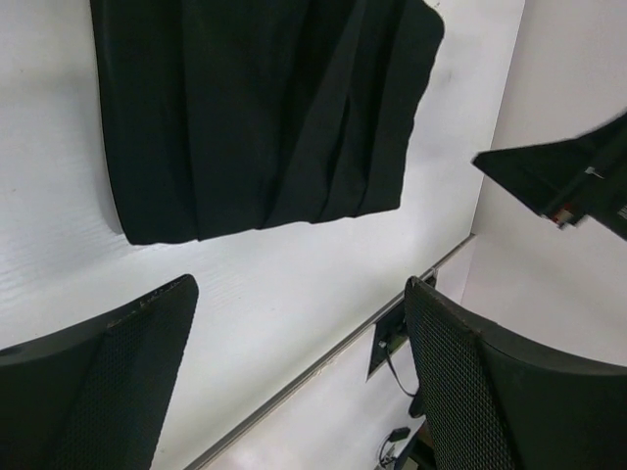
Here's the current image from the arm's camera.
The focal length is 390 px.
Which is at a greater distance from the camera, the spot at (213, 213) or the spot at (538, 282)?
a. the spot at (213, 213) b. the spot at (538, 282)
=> b. the spot at (538, 282)
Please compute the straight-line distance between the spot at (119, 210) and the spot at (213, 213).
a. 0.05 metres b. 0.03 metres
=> a. 0.05 metres
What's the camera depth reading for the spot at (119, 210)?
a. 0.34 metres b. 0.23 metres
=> b. 0.23 metres
